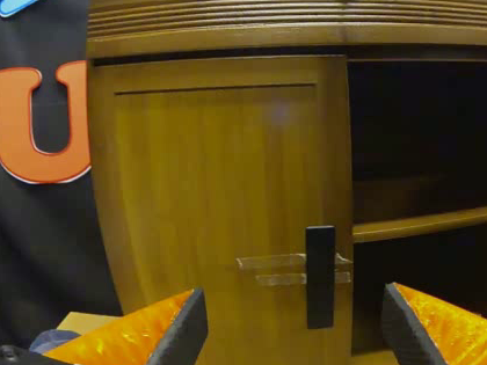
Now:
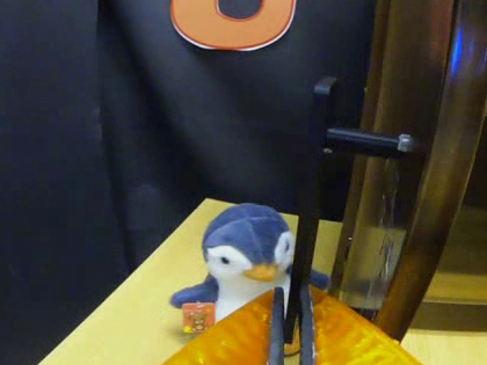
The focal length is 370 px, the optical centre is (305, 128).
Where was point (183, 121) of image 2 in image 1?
[28, 247]
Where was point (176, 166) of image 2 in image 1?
[36, 286]
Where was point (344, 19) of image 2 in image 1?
hidden
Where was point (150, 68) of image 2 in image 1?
out of view
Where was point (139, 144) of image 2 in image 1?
[1, 268]
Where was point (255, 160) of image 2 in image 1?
[98, 276]
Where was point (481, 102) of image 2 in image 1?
moved
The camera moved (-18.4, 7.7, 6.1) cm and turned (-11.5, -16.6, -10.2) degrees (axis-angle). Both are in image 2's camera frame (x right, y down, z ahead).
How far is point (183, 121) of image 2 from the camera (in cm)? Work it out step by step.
In image 1: (28, 247)
Lens distortion: too large to triangulate
Depth ≈ 74.8 cm
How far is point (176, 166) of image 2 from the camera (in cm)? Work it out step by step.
In image 1: (36, 286)
Lens distortion: too large to triangulate
Depth ≈ 80.5 cm
